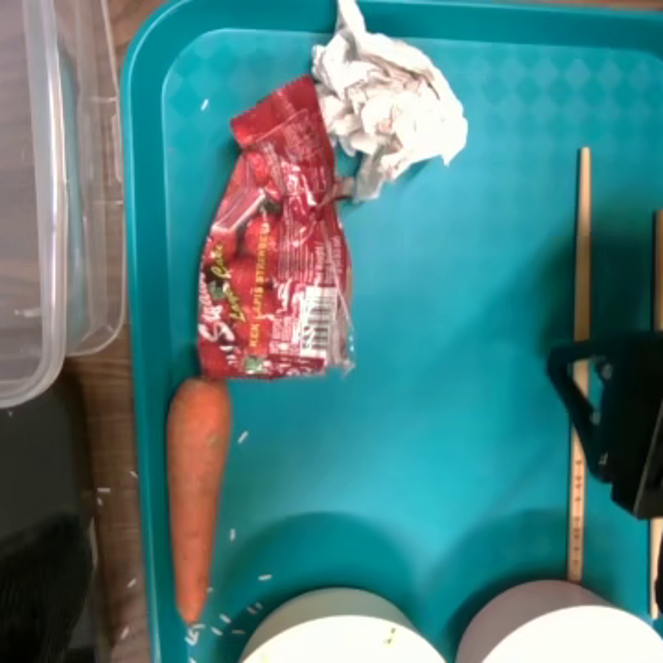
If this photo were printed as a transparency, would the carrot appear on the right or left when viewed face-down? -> right
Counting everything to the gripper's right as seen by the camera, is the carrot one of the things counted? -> no
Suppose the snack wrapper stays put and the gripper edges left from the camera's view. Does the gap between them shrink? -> yes
